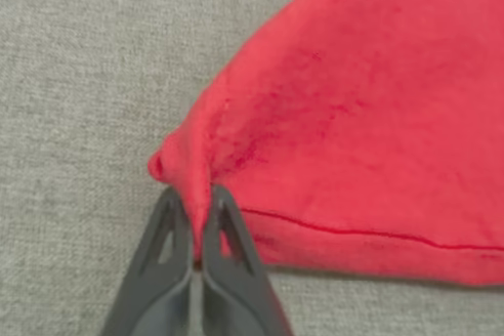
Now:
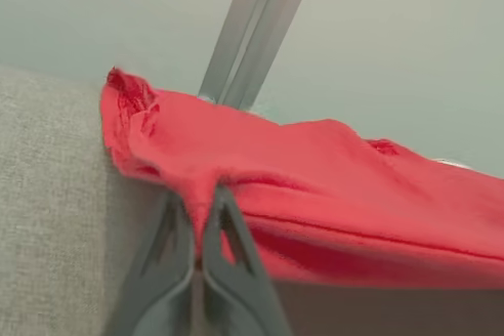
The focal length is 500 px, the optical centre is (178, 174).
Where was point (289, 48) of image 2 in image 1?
out of view
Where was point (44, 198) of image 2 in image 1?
out of view
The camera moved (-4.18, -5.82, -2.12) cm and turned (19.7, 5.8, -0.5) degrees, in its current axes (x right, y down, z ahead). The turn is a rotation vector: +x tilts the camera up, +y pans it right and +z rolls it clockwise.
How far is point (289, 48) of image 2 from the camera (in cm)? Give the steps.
Match in image 1: out of view, so can't triangulate
Depth by eye ≈ 63.8 cm
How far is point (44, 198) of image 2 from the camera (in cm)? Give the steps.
Match in image 1: out of view, so can't triangulate
Depth by eye ≈ 21.6 cm
